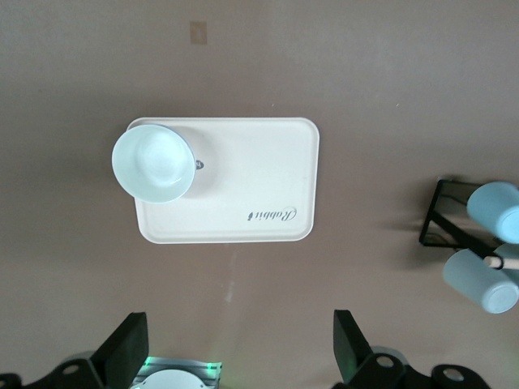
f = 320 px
(1) Can I get the width of the white bowl?
Solution: around 12.1 cm
